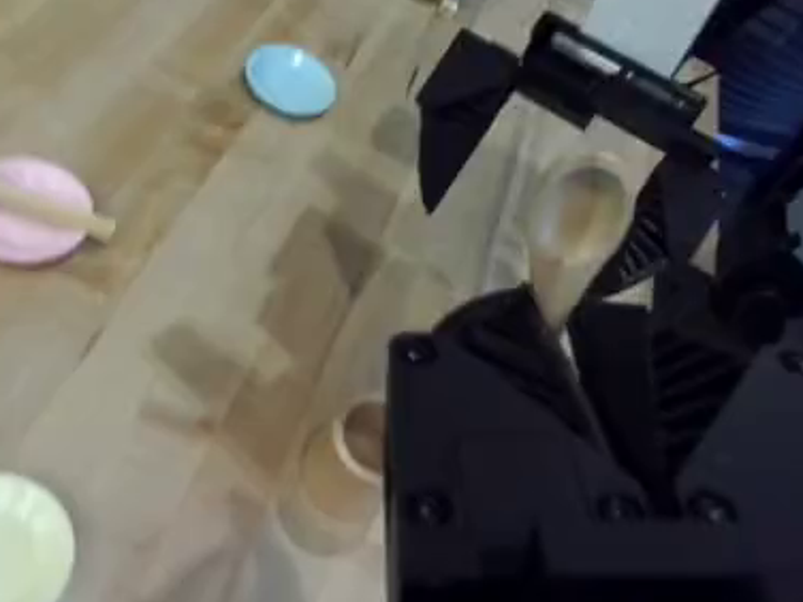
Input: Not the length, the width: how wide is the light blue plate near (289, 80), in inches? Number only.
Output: 3.2
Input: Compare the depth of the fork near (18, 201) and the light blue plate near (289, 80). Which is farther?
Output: light blue plate
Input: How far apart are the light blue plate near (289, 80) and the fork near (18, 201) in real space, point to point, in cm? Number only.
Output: 26.2
